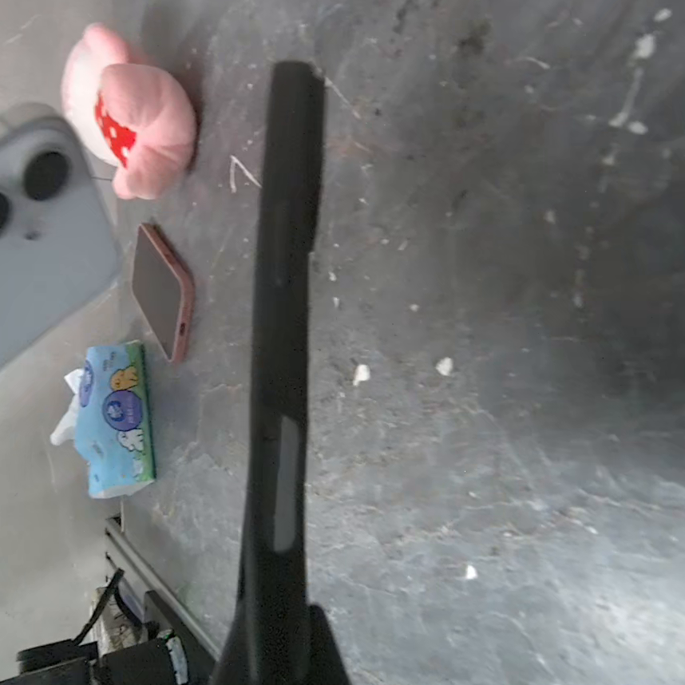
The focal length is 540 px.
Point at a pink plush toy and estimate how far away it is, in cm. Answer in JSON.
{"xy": [131, 115], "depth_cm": 38.2}
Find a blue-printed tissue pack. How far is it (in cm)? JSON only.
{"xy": [115, 448], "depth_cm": 51.2}
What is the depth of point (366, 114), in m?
0.247
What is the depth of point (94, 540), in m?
0.709
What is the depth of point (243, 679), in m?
0.072
